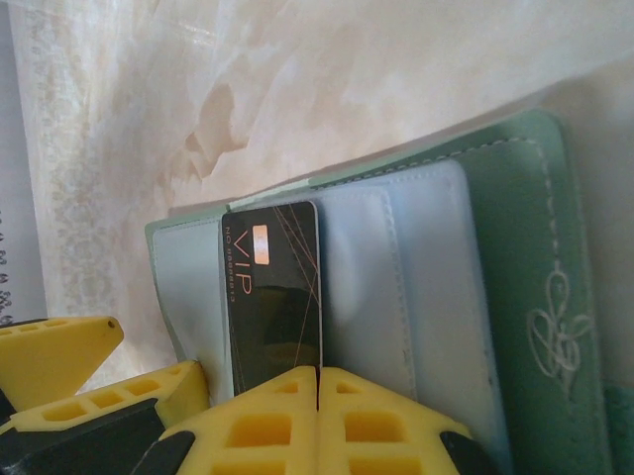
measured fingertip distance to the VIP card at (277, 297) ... 0.03 metres
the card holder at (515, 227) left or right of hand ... right
